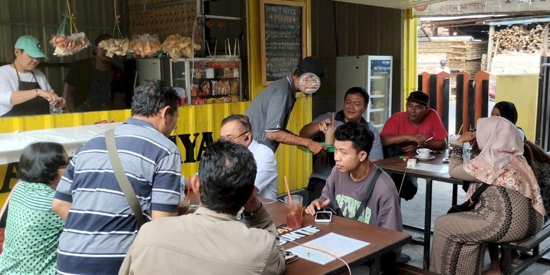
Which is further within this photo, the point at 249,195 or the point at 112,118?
the point at 112,118

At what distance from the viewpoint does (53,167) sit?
2795 mm

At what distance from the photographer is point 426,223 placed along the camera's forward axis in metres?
4.70

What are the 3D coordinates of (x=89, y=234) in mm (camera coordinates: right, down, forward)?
(-839, 437, 2275)

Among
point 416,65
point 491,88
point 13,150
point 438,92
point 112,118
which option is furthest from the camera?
point 491,88

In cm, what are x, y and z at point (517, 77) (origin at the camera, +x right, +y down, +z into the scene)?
(484, -121, 1006)

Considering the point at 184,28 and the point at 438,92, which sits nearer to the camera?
the point at 184,28

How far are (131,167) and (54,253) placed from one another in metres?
0.86

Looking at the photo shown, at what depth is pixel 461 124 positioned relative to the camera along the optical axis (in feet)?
36.4

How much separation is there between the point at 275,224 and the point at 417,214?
12.7 ft

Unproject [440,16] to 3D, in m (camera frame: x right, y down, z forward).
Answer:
(3.15, -2.30, 9.60)

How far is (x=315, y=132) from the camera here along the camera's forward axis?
16.5 ft

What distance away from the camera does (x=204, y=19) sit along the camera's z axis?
5.96m

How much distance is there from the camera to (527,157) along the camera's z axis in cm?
400

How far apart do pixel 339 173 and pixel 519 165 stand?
1.32 m

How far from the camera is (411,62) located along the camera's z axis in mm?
9188

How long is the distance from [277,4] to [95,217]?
187 inches

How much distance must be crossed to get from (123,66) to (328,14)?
426cm

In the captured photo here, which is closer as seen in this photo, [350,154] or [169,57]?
[350,154]

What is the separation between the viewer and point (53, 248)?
270 centimetres

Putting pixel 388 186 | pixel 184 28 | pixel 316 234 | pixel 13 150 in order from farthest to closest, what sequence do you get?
pixel 184 28, pixel 13 150, pixel 388 186, pixel 316 234

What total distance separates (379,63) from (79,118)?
17.1 feet

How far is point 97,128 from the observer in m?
5.05
